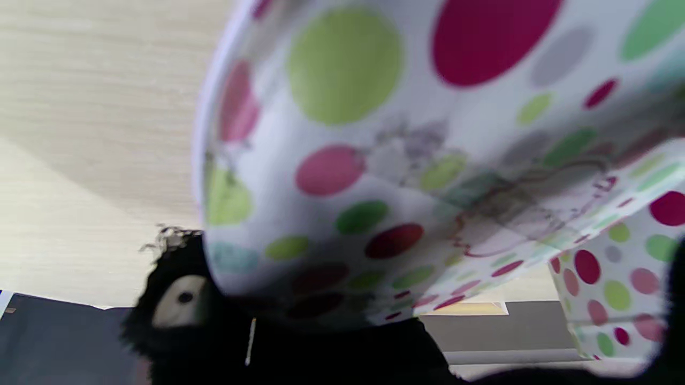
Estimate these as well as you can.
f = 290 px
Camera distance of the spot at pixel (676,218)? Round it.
about 10cm
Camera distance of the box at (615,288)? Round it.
about 11cm
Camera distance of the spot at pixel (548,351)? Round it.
about 46cm
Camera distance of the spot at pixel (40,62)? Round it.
about 7cm
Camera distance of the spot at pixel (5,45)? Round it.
about 6cm
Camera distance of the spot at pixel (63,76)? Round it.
about 7cm
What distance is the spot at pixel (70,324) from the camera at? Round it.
about 47cm
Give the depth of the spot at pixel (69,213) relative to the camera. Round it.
about 14cm
